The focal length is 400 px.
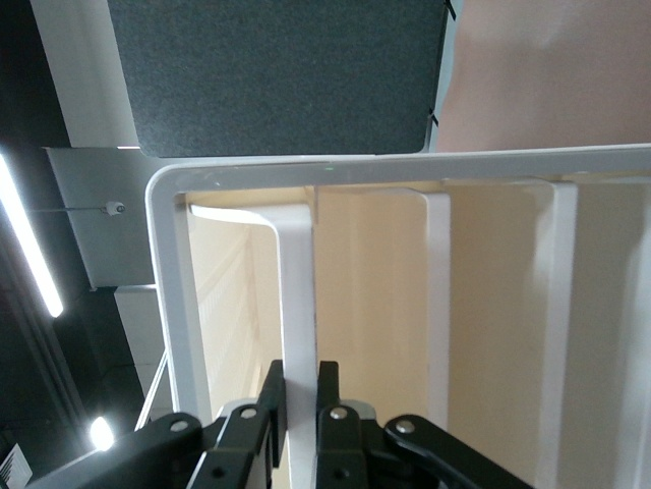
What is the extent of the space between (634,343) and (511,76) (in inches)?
11.56

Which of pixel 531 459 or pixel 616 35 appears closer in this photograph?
pixel 531 459

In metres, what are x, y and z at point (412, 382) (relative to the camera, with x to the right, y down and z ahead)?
(0.048, 0.077, 0.227)

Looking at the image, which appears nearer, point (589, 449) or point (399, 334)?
point (399, 334)

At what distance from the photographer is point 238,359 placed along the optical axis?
0.820 feet

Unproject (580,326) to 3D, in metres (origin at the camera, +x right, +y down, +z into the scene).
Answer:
(0.168, 0.052, 0.260)

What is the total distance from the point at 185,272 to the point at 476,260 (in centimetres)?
17.8

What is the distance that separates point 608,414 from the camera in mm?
261

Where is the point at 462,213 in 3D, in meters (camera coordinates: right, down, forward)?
(0.083, -0.022, 0.244)

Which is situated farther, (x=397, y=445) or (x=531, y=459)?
(x=531, y=459)

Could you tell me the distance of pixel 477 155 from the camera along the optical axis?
18.7 centimetres

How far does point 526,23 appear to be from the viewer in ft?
1.257

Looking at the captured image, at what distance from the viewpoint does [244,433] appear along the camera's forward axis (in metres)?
0.109

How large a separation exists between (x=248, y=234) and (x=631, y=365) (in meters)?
0.261

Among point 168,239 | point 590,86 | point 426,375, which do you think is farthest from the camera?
point 590,86

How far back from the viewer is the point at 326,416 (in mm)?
118

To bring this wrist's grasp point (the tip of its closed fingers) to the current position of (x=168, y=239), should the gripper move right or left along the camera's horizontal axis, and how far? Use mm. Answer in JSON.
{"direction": "left", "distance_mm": 63}

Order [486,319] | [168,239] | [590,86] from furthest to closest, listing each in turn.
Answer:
[590,86], [486,319], [168,239]

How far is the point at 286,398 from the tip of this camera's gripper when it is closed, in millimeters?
23

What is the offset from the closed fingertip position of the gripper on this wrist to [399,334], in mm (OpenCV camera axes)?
(50, -14, 58)

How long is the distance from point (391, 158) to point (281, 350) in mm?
170

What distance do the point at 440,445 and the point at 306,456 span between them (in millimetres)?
63

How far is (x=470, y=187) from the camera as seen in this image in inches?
9.14

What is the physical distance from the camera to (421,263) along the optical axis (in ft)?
0.692

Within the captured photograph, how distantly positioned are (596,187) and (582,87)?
0.143 metres

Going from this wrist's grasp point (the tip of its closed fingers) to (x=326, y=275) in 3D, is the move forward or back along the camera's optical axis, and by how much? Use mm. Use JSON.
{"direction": "forward", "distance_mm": 55}

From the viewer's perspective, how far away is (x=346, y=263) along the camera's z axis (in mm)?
218
